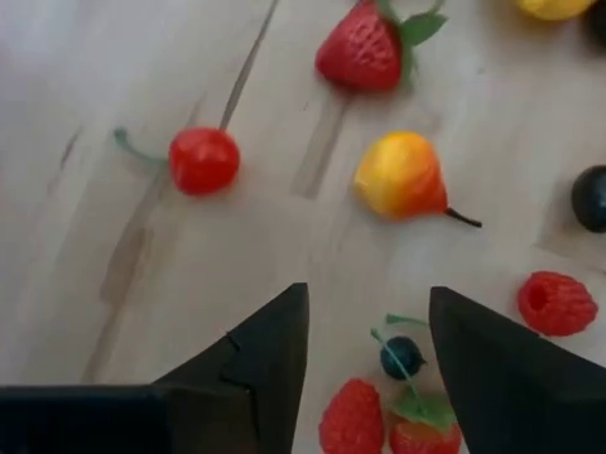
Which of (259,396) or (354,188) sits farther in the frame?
(354,188)

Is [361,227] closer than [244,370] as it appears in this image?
No

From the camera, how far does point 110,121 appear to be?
16.2 cm

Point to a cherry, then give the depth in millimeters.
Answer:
(205, 159), 142 millimeters

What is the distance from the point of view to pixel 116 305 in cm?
15.4

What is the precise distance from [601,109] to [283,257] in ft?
0.451

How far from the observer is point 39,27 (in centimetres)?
16.8

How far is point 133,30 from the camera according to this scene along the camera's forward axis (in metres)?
0.166

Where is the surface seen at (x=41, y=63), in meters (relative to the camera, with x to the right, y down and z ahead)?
(-0.102, -0.064, 0.166)

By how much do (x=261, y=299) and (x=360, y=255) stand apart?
0.040 m

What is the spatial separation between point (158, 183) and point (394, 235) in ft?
0.298

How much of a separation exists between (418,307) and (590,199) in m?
0.073

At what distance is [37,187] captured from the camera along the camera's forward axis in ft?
0.526

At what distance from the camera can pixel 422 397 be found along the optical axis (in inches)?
5.41

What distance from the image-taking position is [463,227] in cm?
15.0

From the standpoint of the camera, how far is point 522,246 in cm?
14.8

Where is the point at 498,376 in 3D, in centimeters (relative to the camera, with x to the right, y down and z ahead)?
(3.4, 2.6, 6.8)

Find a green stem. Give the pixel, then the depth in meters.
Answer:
(394, 356), 0.142 meters

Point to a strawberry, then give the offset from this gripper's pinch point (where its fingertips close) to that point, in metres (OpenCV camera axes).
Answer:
(362,53), offset (0.003, -0.080, 0.031)
